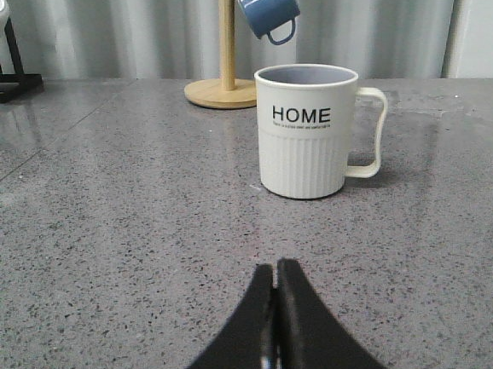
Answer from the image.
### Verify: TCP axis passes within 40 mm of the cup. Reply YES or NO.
YES

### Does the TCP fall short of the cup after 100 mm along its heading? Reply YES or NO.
YES

